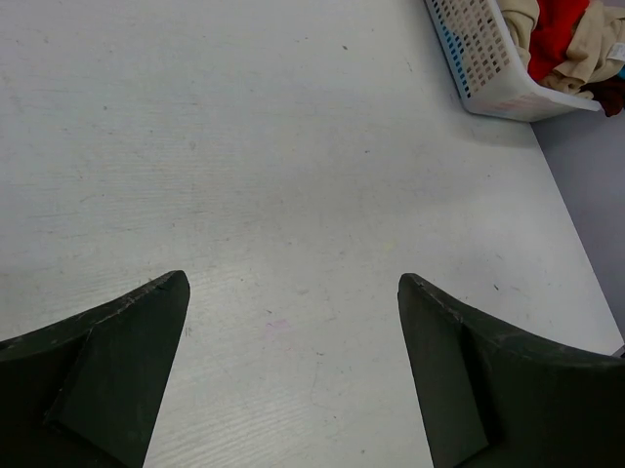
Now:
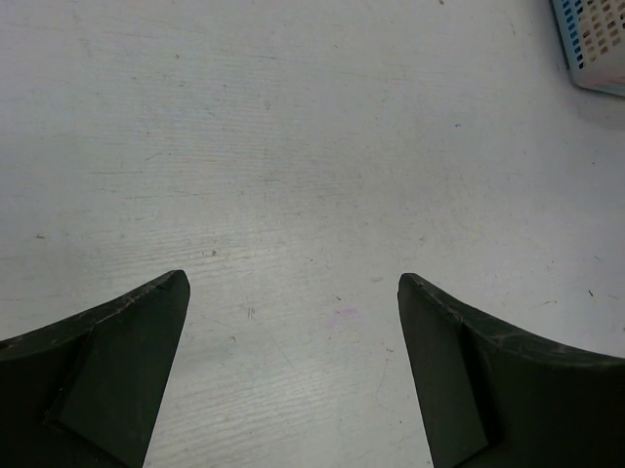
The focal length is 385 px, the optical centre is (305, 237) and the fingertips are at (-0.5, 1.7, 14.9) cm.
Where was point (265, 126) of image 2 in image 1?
[191, 164]
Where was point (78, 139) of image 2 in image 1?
[14, 187]
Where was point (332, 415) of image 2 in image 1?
[271, 417]
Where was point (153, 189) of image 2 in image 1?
[89, 227]
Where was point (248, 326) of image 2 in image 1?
[186, 343]
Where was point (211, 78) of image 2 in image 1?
[138, 125]
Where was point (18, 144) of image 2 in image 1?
out of view
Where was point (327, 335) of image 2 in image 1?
[261, 346]
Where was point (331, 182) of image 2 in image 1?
[256, 209]
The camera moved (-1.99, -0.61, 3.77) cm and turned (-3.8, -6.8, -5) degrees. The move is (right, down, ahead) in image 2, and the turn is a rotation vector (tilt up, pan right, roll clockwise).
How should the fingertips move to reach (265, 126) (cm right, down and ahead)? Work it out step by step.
Same point in image 1: (191, 164)
Lens distortion: small
Corrected for the turn = (191, 164) rotated by (3.8, 6.8, 5) degrees = (246, 132)
Parallax in x = 246 - 265 = -19 px
Pixels from centre = 246 - 305 = -59 px
Depth = (focal length · move right - pixels from centre · move ahead) / parallax = (385 · (-1.99) - (-59) · 3.77) / (-19) = (-766.15 - (-222.43)) / (-19) = -543.72 / (-19) = 28.6 cm
Right of the camera = (x - centre x) · depth / focal length = (265 - 305) · 28.6 / 385 = -3.0 cm
Down from the camera = (y - centre y) · depth / focal length = (126 - 237) · 28.6 / 385 = -8.2 cm
Offset = (right, down, depth) - fingertips = (-3.0, -8.2, 28.6) - (-0.5, 1.7, 14.9) = (-2.5, -9.9, 13.7) cm
Would closing now pinch that exact spot? no
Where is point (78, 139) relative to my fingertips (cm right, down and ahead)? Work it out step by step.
Same point in image 1: (14, 187)
Lens distortion: small
Corrected for the turn = (14, 187) rotated by (3.8, 6.8, 5) degrees = (83, 144)
Parallax in x = 83 - 78 = 5 px, too small to triangulate
Depth ≈ 22.4 cm
Right of the camera ≈ -13.4 cm
Down from the camera ≈ -5.8 cm
Offset = (right, down, depth) - fingertips = (-13.4, -5.8, 22.4) - (-0.5, 1.7, 14.9) = (-12.9, -7.5, 7.5) cm
Would closing now pinch that exact spot? no
